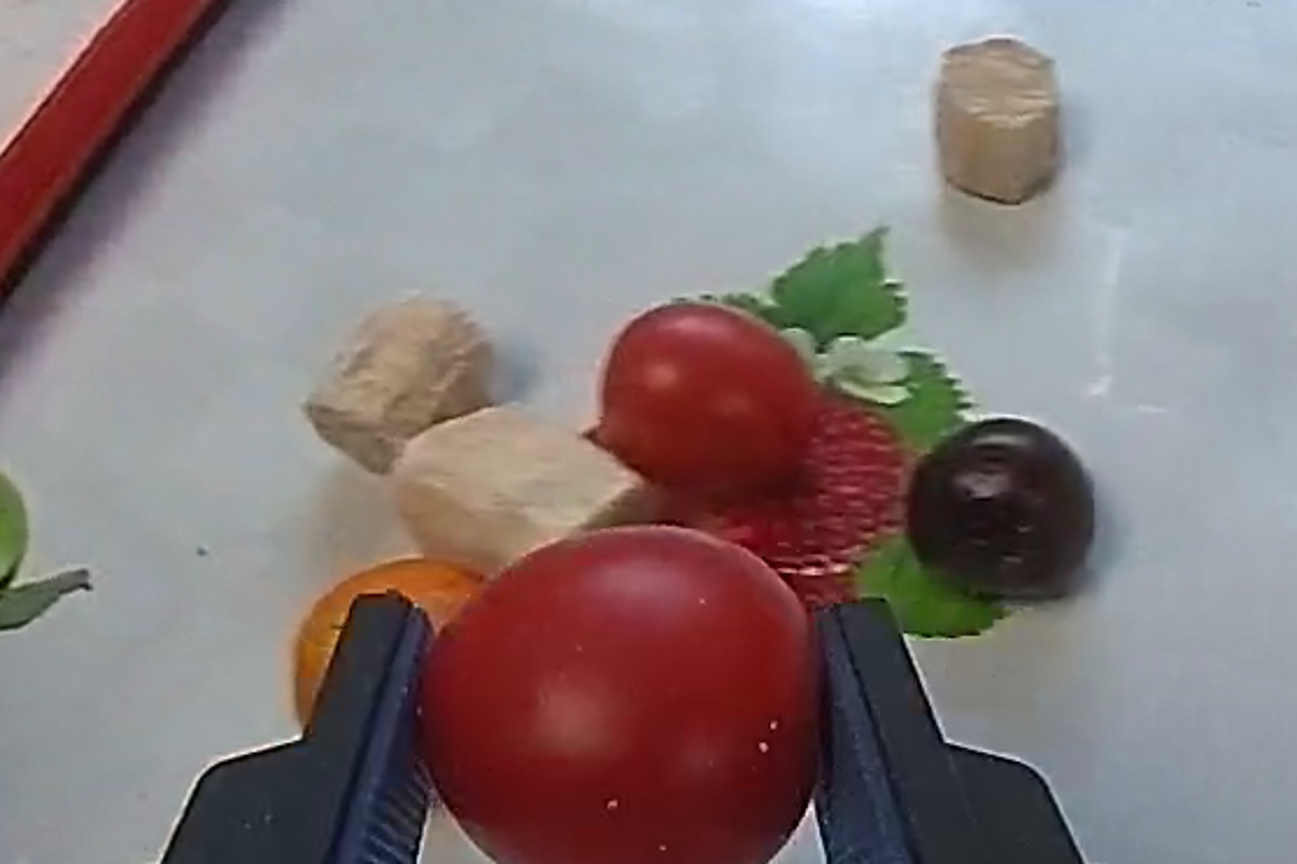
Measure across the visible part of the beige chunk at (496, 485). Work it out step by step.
Real size ≈ 3.1 cm
Endpoints: (403, 519), (600, 449)
Apparent size = √((600 - 403)² + (519 - 449)²) = 209 px
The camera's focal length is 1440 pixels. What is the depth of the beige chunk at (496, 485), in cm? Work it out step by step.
Distance = focal length × real size / apparent size = 1440 × 3.1 / 209 = 21.4 cm
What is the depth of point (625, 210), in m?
0.28
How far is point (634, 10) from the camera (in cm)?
31.6
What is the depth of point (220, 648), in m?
0.23
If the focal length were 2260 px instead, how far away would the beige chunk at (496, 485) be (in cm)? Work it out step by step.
Distance = focal length × real size / apparent size = 2260 × 3.1 / 209 = 33.5 cm
